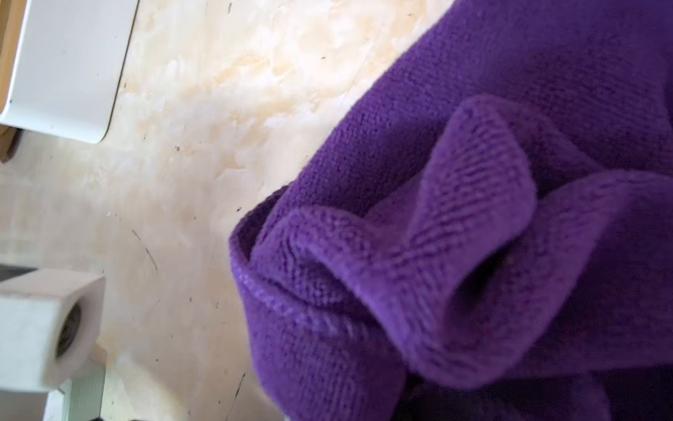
Q1. Find the depth of the point at (33,205). Give it in millimeters. A rough figure will do.
A1. 360

Q2. Find the depth of the point at (532,61). Give it in millimeters. A rough figure will do.
A2. 84

Q3. Find the depth of the point at (229,23). Give it in millimeters. A rough figure will do.
A3. 209

Q4. Find the depth of the point at (670,80). Give it in millimeters. A rough figure will do.
A4. 87

